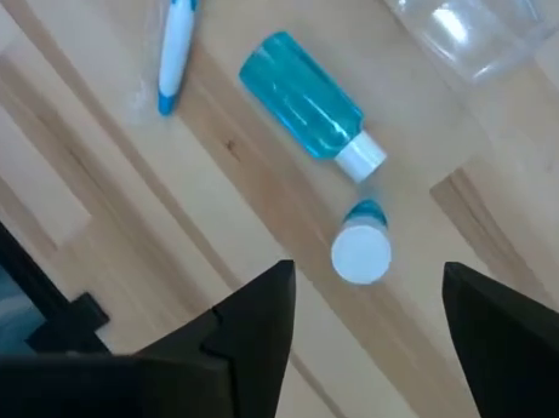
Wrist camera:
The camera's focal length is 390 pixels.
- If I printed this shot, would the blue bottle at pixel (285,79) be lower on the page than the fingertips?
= no
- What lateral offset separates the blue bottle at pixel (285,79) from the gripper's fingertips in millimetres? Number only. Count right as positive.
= -36
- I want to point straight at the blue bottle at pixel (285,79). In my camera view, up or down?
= up
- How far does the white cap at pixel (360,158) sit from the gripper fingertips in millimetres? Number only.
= 110
